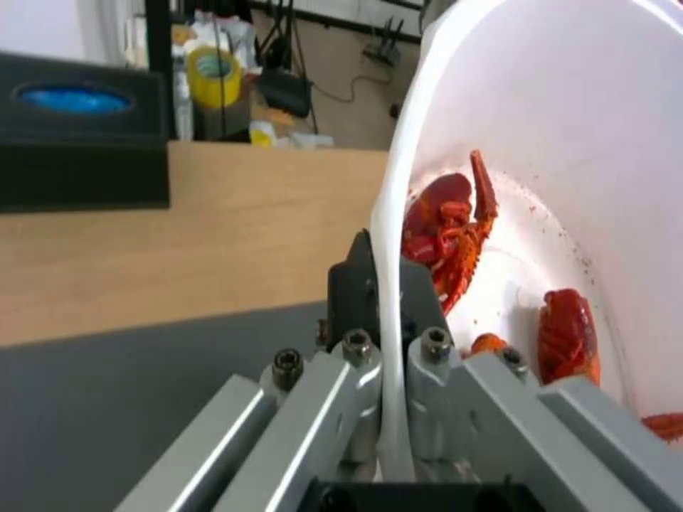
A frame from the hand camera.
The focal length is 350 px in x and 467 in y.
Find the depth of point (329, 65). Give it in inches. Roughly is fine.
It's about 103 in away.
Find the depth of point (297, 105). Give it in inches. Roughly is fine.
It's about 80 in away.
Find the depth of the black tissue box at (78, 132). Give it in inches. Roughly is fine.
It's about 16 in away.
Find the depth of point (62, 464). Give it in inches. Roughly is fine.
It's about 13 in away.
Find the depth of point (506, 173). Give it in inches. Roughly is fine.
It's about 9 in away.
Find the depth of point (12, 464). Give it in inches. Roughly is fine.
It's about 13 in away.
